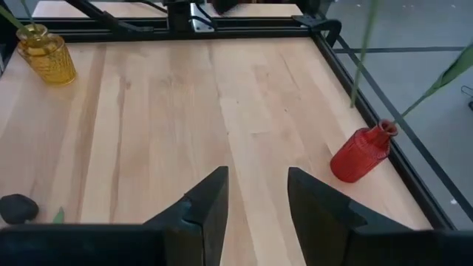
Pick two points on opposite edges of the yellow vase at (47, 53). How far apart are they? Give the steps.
Actual span ≈ 7.4 cm
Opposite edges: (32, 67), (63, 39)
Apparent span = √((63 − 32)² + (67 − 39)²) = 42 px
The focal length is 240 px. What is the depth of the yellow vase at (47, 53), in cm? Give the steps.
Depth = focal length × actual span / apparent span = 240 × 7.4 / 42 = 42.3 cm
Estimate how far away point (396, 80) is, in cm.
201.8
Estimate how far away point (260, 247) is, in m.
0.34
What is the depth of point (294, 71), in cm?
58.5
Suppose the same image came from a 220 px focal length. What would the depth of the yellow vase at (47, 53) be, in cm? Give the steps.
Depth = focal length × actual span / apparent span = 220 × 7.4 / 42 = 38.8 cm
